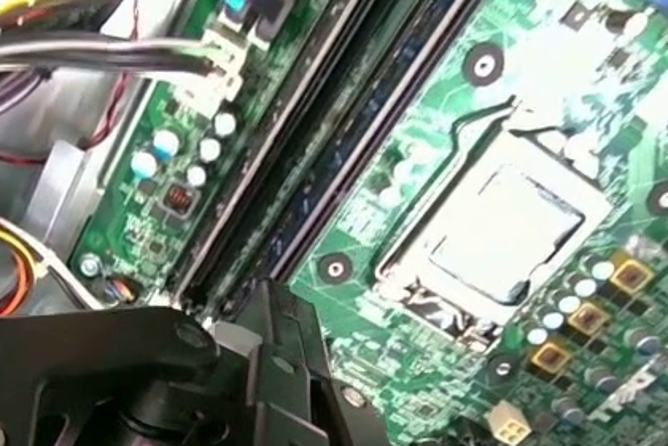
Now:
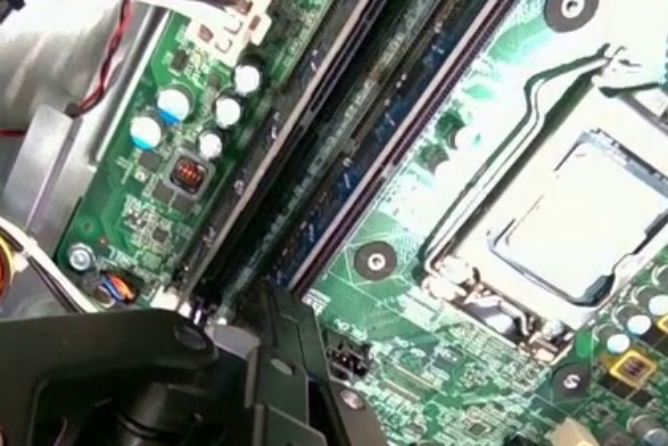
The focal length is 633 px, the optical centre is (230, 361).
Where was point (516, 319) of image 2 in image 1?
[453, 316]
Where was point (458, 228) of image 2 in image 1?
[402, 241]
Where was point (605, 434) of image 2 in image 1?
[533, 413]
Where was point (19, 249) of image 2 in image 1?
[40, 259]
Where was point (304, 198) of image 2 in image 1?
[274, 217]
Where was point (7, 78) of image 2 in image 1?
[29, 118]
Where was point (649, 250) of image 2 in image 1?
[557, 260]
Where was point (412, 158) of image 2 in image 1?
[363, 185]
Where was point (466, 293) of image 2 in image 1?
[411, 295]
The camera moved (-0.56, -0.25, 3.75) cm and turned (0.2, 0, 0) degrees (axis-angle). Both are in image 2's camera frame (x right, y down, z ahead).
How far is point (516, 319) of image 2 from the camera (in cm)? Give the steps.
Match in image 1: (453, 316)
Lens distortion: small
Without the rotation = (453, 316) rotated by (-0.2, 0, 0) degrees = (453, 318)
Disparity in x = 453 − 516 = -63 px
Pixels from centre = 453 − 230 = 223 px
Depth = (focal length × move right − pixels from centre × move ahead) ÷ disparity = (633 × (-0.56) − 223 × 3.75) ÷ (-63) = (-354.48 − 836.25) ÷ (-63) = -1190.73 ÷ (-63) = 18.9 cm
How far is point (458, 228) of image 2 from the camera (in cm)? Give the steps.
Match in image 1: (402, 241)
Lens distortion: small
Without the rotation = (402, 241) rotated by (-0.2, 0, 0) degrees = (402, 243)
Disparity in x = 402 − 458 = -56 px
Pixels from centre = 402 − 230 = 172 px
Depth = (focal length × move right − pixels from centre × move ahead) ÷ disparity = (633 × (-0.56) − 172 × 3.75) ÷ (-56) = (-354.48 − 645) ÷ (-56) = -999.48 ÷ (-56) = 17.8 cm
